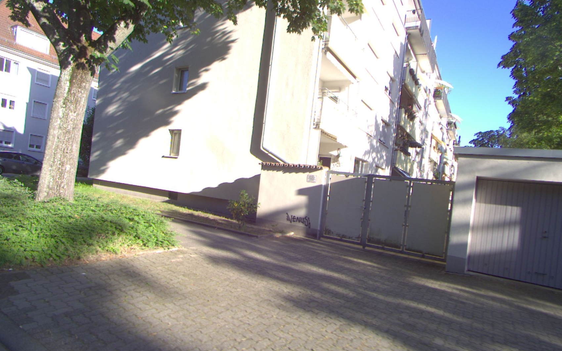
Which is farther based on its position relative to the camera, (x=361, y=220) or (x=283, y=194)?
(x=283, y=194)

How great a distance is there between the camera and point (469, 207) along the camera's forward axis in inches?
256

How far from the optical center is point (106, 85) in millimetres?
17635

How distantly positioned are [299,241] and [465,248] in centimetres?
384

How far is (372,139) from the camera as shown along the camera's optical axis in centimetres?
1753

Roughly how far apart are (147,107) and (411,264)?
13.5m

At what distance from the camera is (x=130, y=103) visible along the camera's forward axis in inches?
646

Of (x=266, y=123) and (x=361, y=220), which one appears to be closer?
(x=361, y=220)

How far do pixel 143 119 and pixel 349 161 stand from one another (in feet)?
32.1

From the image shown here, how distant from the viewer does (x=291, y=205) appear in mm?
9692

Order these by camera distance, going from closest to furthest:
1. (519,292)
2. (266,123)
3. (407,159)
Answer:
(519,292)
(266,123)
(407,159)

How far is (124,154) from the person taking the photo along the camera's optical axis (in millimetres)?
16403

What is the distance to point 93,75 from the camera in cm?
618

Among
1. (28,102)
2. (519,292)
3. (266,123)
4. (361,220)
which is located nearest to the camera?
(519,292)

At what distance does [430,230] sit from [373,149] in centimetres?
1060

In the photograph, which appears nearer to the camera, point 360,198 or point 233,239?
point 233,239

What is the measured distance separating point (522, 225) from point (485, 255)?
0.87m

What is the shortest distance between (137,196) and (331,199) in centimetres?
1078

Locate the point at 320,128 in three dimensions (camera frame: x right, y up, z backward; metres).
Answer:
(1.38, 1.56, -11.36)

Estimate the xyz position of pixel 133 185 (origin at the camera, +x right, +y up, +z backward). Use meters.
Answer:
(-7.11, -0.47, -16.05)

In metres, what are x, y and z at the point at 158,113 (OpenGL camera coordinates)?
(-5.54, 2.70, -15.23)

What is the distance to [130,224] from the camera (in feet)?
17.9

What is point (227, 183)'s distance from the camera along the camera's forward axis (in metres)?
12.8
